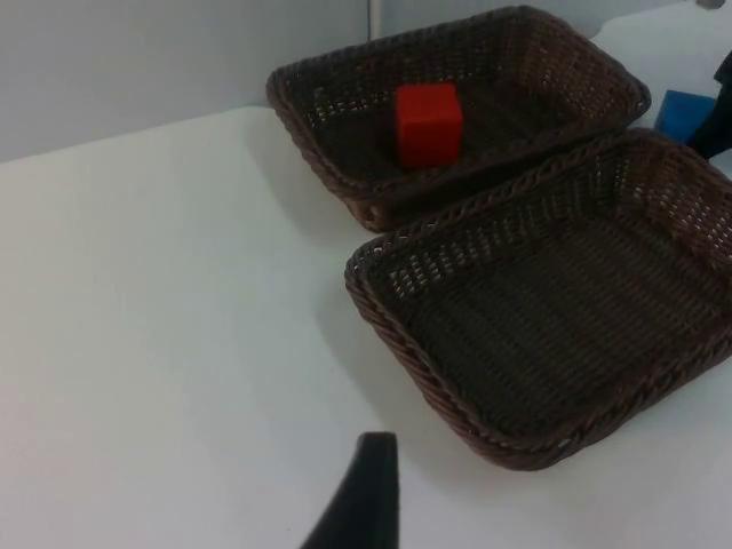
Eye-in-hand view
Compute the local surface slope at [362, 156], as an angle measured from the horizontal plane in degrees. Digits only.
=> 1
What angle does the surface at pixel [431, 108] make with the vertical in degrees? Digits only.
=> 88
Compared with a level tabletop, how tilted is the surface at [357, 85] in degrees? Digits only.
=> 77
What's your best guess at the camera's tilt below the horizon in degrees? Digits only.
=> 48
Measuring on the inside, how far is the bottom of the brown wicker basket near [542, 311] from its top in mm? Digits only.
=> 51
